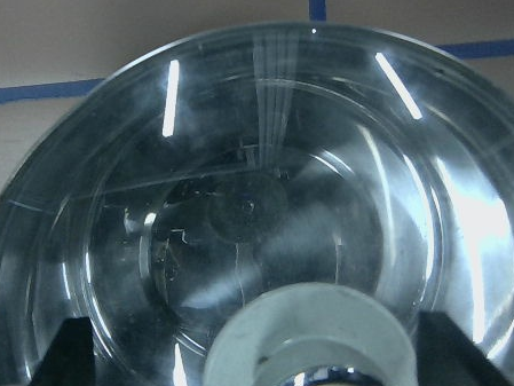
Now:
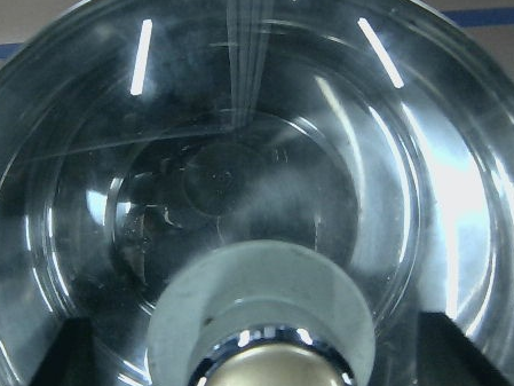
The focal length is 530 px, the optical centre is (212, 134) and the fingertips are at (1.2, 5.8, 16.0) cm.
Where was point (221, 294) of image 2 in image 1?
[274, 335]
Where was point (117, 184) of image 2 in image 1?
[151, 220]
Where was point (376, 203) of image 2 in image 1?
[399, 230]
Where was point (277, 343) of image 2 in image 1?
[332, 384]
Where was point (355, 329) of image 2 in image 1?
[400, 364]
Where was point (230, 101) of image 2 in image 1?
[258, 138]
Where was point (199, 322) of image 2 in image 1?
[254, 361]
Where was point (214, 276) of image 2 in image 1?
[267, 318]
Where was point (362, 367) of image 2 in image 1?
out of view
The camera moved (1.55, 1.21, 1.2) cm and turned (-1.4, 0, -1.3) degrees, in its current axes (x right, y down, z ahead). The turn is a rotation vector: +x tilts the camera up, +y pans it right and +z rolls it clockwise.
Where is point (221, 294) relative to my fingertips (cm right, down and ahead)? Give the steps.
Same point in image 1: (274, 335)
Lens distortion: small
Without the rotation = (274, 335) rotated by (1.4, 0, 1.3) degrees = (269, 322)
Disparity in x = 269 - 221 = 48 px
Pixels from centre = 269 - 212 = 57 px
Depth = (focal length * move right - pixels from centre * move ahead) / disparity = (530 * 1.55 - 57 * 1.2) / 48 = (821.5 - 68.4) / 48 = 753.1 / 48 = 15.7 cm
Right of the camera = (x - centre x) * depth / focal length = (221 - 212) * 15.7 / 530 = 0.3 cm
Down from the camera = (y - centre y) * depth / focal length = (294 - 134) * 15.7 / 530 = 4.7 cm
From the fingertips = (right, down, depth) - fingertips = (0.3, 4.7, 15.7) - (1.2, 5.8, 16.0) = (-0.9, -1.1, -0.3) cm
Between the fingers? maybe
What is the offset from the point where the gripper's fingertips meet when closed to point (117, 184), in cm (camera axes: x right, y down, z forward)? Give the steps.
Same point in image 1: (151, 220)
Lens distortion: small
Without the rotation = (151, 220) rotated by (1.4, 0, 1.3) degrees = (149, 205)
Disparity in x = 149 - 117 = 32 px
Pixels from centre = 149 - 212 = -63 px
Depth = (focal length * move right - pixels from centre * move ahead) / disparity = (530 * 1.55 - (-63) * 1.2) / 32 = (821.5 - (-75.6)) / 32 = 897.1 / 32 = 28.0 cm
Right of the camera = (x - centre x) * depth / focal length = (117 - 212) * 28.0 / 530 = -5.0 cm
Down from the camera = (y - centre y) * depth / focal length = (184 - 134) * 28.0 / 530 = 2.6 cm
From the fingertips = (right, down, depth) - fingertips = (-5.0, 2.6, 28.0) - (1.2, 5.8, 16.0) = (-6.2, -3.2, 12.0) cm
Between the fingers? no
